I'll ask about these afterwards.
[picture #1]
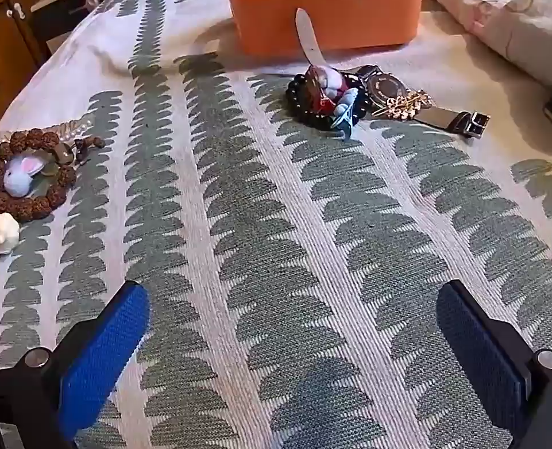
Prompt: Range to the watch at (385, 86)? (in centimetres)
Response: 25.2 cm

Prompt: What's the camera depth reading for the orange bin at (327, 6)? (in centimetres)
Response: 26.3 cm

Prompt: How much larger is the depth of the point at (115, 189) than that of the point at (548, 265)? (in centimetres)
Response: 10.8 cm

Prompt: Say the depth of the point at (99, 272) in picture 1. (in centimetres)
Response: 21.5 cm

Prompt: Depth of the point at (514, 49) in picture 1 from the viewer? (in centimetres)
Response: 24.2 cm

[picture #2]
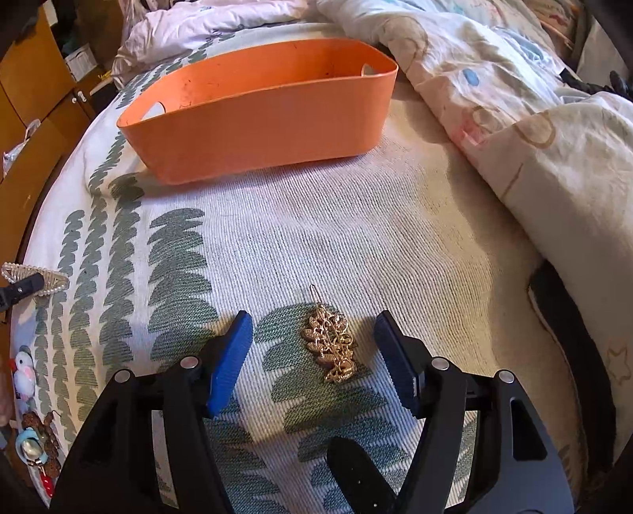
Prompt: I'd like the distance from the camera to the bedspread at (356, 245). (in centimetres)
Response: 13.5 cm

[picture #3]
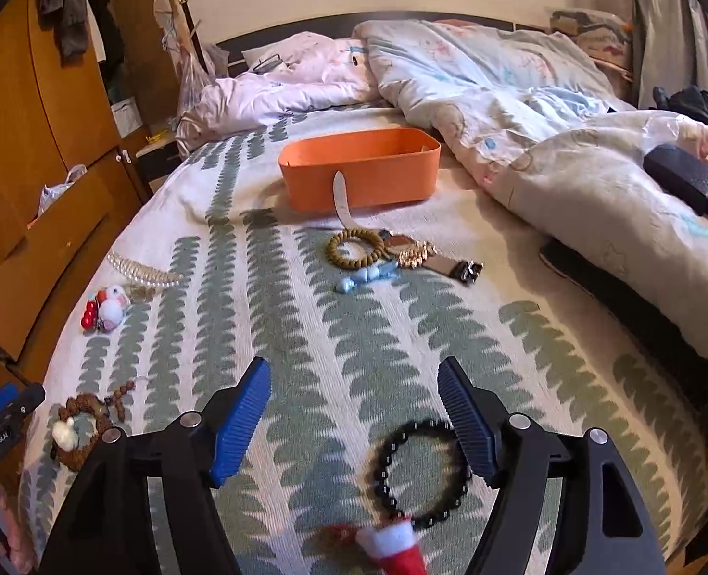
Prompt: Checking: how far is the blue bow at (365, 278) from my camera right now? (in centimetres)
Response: 24.6 cm

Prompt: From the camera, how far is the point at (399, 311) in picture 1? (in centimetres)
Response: 15.9 cm

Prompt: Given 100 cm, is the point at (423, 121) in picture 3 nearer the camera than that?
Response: yep

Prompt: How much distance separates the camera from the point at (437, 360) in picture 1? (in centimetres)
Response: 14.3 cm

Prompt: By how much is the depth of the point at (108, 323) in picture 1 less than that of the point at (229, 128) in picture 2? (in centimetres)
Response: 3.0 cm

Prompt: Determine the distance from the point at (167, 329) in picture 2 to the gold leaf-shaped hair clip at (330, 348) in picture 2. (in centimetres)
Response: 8.7 cm

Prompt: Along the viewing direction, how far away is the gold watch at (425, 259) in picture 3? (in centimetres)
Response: 26.8 cm

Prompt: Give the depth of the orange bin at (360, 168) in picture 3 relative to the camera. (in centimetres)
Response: 30.1 cm

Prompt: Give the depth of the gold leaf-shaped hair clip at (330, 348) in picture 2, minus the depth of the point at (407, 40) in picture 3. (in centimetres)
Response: -67.5 cm

